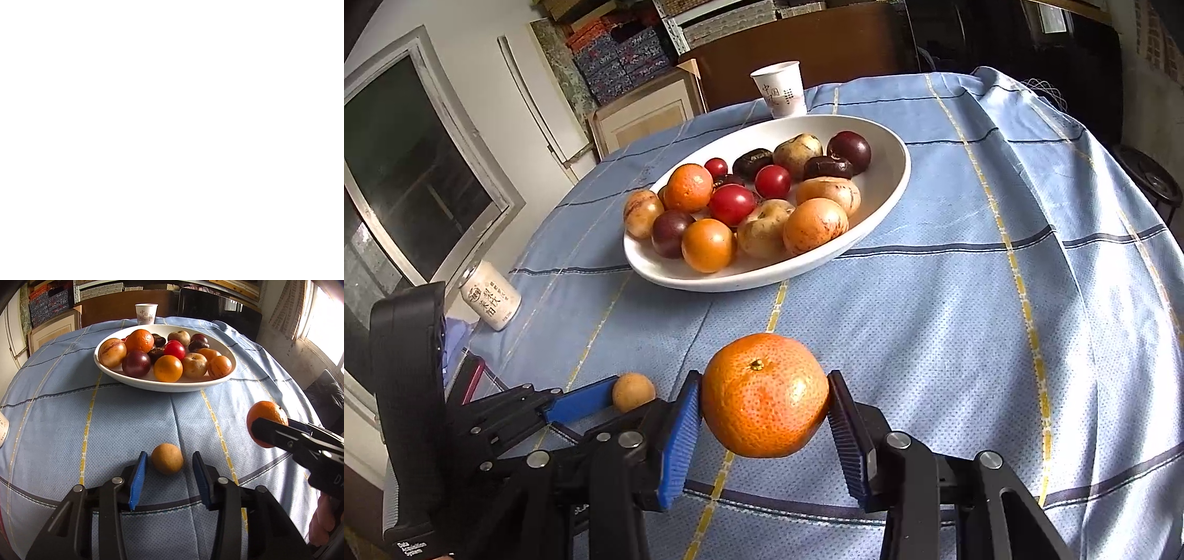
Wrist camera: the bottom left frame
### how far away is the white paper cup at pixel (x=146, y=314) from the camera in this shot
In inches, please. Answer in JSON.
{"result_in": 12.5}

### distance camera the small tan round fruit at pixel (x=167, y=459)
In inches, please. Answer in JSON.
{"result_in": 4.2}

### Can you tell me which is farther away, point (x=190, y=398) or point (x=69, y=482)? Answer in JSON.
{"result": "point (x=190, y=398)"}

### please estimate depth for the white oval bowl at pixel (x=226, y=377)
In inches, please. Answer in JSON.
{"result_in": 6.3}

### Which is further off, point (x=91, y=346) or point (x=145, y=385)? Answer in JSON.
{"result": "point (x=91, y=346)"}

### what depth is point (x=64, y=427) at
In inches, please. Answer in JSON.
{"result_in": 5.2}

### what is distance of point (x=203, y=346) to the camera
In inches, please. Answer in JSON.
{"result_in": 8.5}

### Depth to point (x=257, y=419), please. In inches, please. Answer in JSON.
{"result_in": 3.8}

